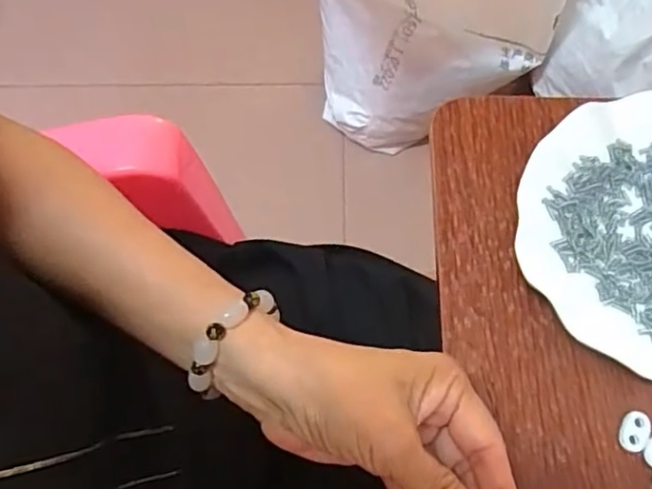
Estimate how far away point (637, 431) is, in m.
0.34
